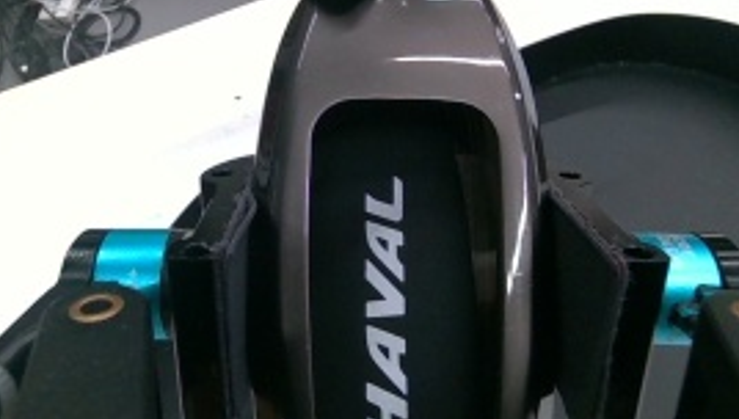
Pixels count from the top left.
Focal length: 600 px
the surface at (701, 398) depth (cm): 6.8
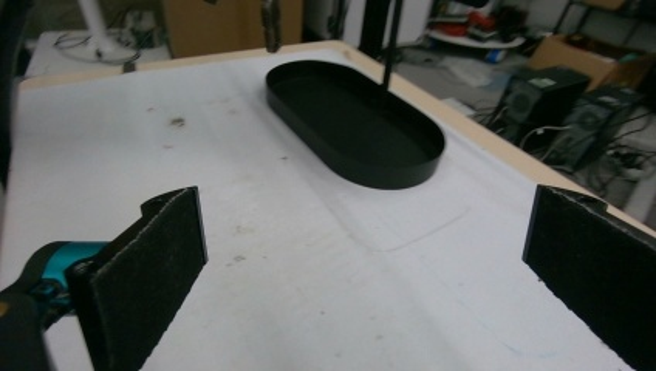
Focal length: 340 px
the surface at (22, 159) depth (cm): 35.4
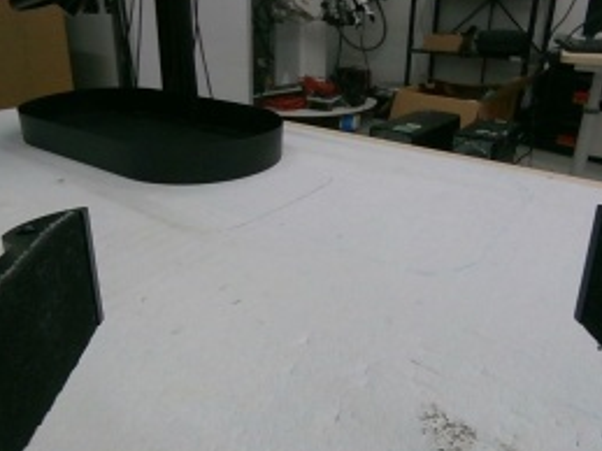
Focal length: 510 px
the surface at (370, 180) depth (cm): 39.1
